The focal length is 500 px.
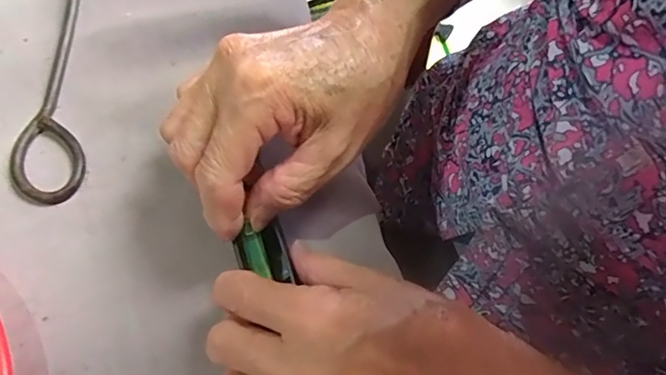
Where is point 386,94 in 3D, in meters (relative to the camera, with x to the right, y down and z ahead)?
(0.025, -0.042, 0.233)

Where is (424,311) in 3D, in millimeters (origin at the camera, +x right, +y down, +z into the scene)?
(38, 52, 205)

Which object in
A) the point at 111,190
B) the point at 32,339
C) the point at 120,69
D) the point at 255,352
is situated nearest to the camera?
the point at 255,352

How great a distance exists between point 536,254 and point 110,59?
289 millimetres

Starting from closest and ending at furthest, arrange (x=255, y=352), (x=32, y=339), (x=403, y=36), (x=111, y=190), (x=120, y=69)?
(x=255, y=352), (x=403, y=36), (x=32, y=339), (x=111, y=190), (x=120, y=69)

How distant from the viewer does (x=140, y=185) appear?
0.305 metres

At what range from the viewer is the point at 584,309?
271 mm

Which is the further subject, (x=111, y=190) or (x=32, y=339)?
(x=111, y=190)

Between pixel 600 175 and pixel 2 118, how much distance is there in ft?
1.144

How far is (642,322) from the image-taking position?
25.0 centimetres

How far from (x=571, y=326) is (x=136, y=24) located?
33.4 cm

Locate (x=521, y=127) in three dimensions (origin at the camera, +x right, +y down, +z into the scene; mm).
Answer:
(107, -34, 281)

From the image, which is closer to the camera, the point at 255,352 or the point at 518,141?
the point at 255,352

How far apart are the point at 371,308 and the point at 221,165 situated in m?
0.087

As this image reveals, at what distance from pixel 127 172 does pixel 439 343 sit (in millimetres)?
209

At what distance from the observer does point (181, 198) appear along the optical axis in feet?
0.994

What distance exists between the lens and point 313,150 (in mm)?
232

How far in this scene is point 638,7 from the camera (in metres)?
0.205

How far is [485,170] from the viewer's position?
1.022 feet

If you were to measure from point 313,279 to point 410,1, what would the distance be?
5.67 inches

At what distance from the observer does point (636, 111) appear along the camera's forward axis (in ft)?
0.699

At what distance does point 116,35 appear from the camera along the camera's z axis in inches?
13.65

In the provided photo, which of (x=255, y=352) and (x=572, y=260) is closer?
(x=255, y=352)
